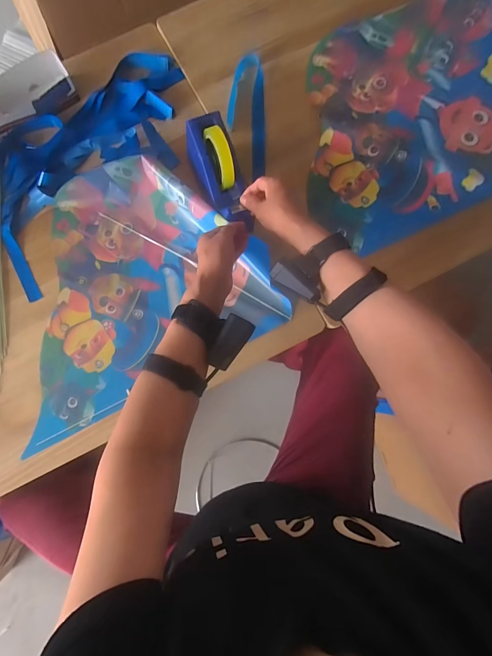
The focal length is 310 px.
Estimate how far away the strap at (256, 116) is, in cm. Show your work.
Edge pixels: (248, 53), (253, 180)
Physical size ~ 26.7 cm
Size in the image = sqrt((253 - 248)**2 + (180 - 53)**2) = 127 px
Depth = focal length * physical size / size in the image = 310 * 26.7 / 127 = 65.2 cm
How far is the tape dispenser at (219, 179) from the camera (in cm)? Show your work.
Edge pixels: (210, 112), (250, 232)
Physical size ~ 22.1 cm
Size in the image = sqrt((250 - 210)**2 + (232 - 112)**2) = 126 px
Depth = focal length * physical size / size in the image = 310 * 22.1 / 126 = 54.4 cm
